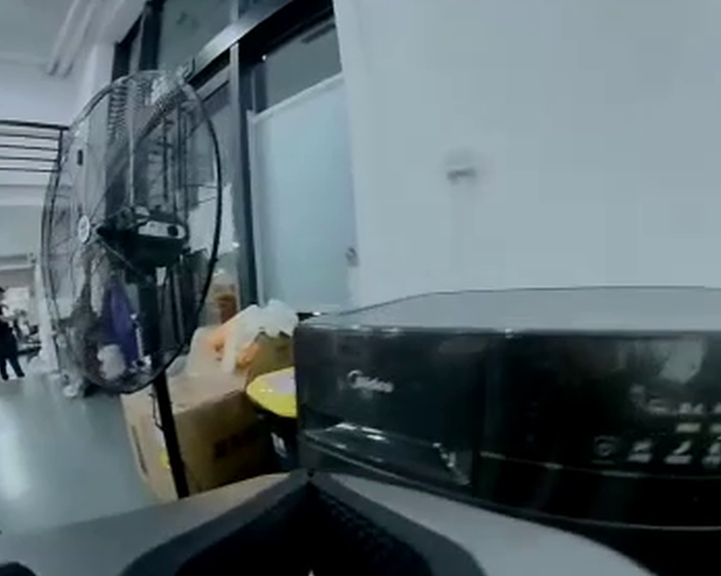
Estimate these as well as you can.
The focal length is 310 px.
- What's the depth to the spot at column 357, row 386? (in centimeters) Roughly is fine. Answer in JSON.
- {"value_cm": 29}
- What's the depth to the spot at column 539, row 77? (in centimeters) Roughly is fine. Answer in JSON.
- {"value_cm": 82}
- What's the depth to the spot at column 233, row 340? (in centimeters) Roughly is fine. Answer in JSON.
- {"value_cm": 127}
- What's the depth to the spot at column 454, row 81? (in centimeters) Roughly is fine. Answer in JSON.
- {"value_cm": 95}
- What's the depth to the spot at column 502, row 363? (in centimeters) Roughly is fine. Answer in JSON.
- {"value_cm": 22}
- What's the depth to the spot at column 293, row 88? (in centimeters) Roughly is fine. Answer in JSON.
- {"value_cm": 178}
